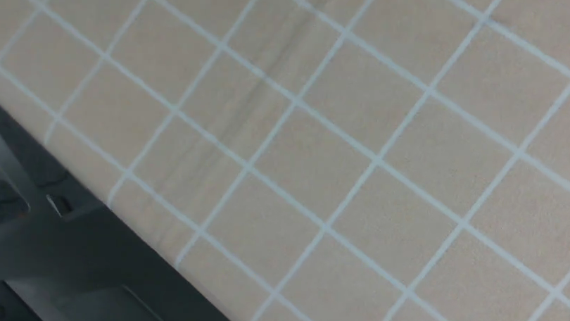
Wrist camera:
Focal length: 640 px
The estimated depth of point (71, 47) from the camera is 351 millimetres.
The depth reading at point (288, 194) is 304 millimetres.
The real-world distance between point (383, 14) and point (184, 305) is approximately 344 millimetres.
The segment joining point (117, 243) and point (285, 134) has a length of 321 millimetres.
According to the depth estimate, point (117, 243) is 579 millimetres from the camera.
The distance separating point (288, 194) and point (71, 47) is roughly 142 millimetres.
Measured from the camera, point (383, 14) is 294 millimetres away.
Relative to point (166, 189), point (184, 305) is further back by 223 millimetres.
